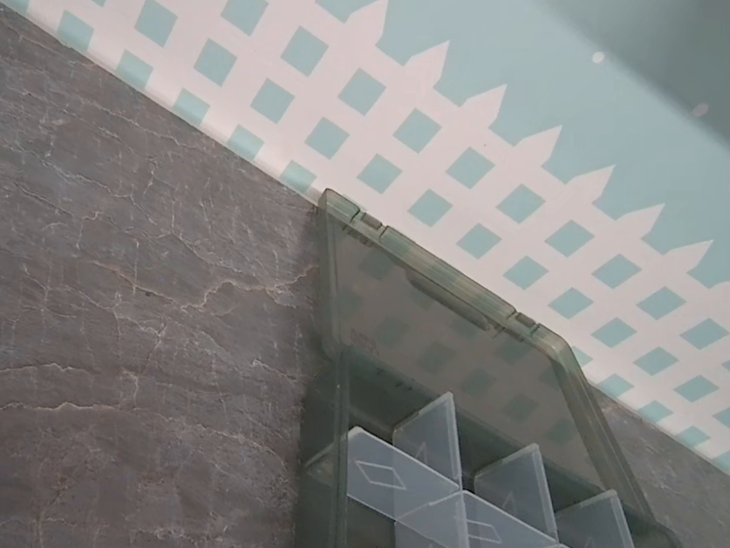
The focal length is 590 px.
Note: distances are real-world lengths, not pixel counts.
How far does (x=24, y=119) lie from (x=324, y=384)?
10.50 inches

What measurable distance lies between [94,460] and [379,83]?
0.376m

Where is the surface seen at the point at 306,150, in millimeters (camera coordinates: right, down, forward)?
(-58, -108, 554)

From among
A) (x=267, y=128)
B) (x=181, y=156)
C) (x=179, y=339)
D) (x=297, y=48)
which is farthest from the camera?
(x=267, y=128)

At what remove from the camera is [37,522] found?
0.774 feet

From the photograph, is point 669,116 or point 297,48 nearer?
point 297,48

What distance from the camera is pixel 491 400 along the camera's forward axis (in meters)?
0.539

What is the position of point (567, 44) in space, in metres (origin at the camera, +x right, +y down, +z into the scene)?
(0.146, -0.166, 0.514)

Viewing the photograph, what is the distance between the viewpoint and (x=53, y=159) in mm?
361

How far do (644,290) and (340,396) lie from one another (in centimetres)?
42.0

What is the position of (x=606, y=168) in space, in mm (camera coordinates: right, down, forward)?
(196, -85, 581)

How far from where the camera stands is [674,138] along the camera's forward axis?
567 mm

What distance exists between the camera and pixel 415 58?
51.2cm

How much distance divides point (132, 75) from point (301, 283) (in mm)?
240

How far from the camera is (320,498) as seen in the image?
0.319 meters

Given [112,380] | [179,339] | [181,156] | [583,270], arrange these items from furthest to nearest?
1. [583,270]
2. [181,156]
3. [179,339]
4. [112,380]

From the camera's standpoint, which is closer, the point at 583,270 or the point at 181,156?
the point at 181,156

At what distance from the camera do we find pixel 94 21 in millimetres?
470

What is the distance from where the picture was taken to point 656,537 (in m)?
0.498

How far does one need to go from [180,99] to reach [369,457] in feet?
1.142

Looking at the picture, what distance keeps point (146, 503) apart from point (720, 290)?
0.584 meters

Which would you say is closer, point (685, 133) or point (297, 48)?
point (297, 48)

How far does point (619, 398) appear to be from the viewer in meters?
0.756
